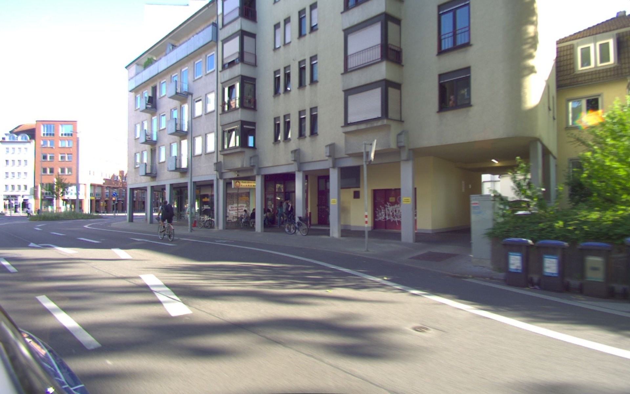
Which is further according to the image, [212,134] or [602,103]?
[212,134]

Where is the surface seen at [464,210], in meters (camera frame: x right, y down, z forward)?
(8.64, 0.81, 18.32)

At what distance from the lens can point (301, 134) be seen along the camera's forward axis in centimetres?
1750

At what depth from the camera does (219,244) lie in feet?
48.9

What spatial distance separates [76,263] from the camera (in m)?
8.59

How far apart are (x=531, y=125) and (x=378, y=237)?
7.48 metres

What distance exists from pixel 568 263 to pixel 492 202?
7.78 ft

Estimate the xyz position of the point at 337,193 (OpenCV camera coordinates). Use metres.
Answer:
(1.32, -0.12, 15.65)

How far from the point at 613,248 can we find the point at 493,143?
6.97 meters

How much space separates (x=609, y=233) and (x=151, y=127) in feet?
105

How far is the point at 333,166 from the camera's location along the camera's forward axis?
15595 millimetres

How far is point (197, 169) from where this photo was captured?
79.5 feet

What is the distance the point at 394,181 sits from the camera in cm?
1631

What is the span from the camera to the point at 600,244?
5.77 metres

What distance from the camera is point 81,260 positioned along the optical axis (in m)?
9.24

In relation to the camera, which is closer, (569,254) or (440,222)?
(569,254)

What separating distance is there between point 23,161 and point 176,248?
307ft

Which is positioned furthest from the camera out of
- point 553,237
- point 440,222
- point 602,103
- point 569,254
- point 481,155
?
point 602,103

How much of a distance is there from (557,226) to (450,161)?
9.72 metres

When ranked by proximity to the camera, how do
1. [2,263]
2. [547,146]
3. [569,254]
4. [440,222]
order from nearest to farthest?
1. [569,254]
2. [2,263]
3. [547,146]
4. [440,222]

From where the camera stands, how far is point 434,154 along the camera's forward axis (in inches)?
566

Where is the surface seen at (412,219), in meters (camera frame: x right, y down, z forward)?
(4.13, 0.91, 13.13)

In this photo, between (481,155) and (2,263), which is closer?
(2,263)
